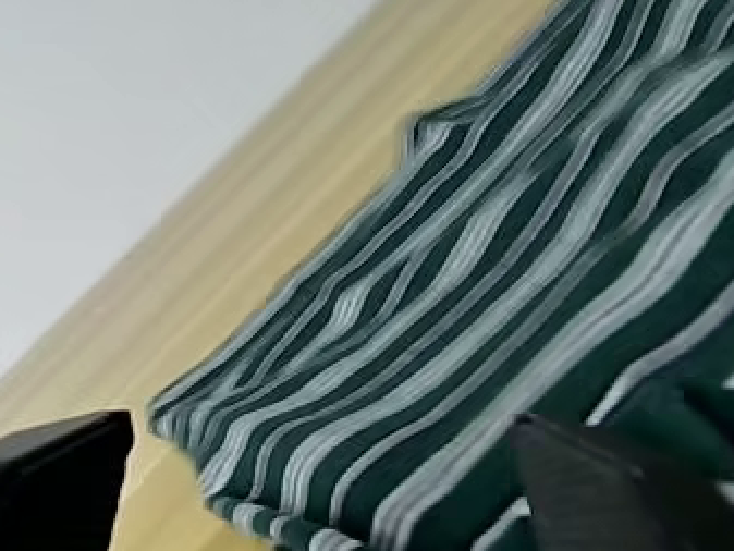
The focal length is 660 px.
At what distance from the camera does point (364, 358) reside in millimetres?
230

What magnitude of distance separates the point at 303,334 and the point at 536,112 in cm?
13.3

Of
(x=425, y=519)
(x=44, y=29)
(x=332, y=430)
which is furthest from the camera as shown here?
(x=44, y=29)

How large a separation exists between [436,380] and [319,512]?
0.05 metres

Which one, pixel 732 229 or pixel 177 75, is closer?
pixel 732 229

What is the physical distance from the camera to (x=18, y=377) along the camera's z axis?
0.57 meters

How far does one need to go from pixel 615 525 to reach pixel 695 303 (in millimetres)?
93

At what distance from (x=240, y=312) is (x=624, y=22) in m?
0.21

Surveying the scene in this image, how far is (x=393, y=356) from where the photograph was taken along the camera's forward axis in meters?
0.22

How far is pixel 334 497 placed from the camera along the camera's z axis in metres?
0.17

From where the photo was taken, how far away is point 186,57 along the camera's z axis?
1.954ft

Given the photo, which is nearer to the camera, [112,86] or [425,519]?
[425,519]

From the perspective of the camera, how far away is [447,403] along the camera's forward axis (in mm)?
178

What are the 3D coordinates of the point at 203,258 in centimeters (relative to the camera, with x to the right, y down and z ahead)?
(-11.7, -1.2, 46.8)

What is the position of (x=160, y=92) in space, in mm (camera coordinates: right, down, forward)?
(-184, -161, 594)

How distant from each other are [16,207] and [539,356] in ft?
1.75

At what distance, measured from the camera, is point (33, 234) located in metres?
0.57

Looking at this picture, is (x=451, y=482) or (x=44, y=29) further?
(x=44, y=29)

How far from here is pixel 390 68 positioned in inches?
19.14

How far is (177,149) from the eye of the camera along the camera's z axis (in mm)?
608

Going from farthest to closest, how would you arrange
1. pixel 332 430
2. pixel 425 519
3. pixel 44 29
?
pixel 44 29 > pixel 332 430 > pixel 425 519

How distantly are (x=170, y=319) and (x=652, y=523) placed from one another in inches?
15.66

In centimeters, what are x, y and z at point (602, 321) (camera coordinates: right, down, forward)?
(5.6, 1.1, 16.3)
